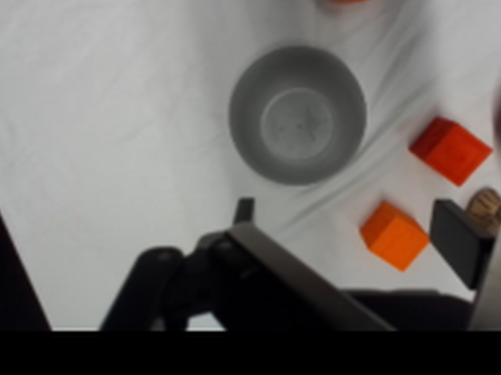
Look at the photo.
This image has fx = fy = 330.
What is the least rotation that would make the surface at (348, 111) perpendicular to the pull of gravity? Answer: ~33 degrees
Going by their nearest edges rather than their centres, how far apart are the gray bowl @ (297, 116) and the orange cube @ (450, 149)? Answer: ~7.0 cm
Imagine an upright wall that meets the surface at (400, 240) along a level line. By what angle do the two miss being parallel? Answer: ~87 degrees
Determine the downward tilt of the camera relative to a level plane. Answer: ~71 degrees
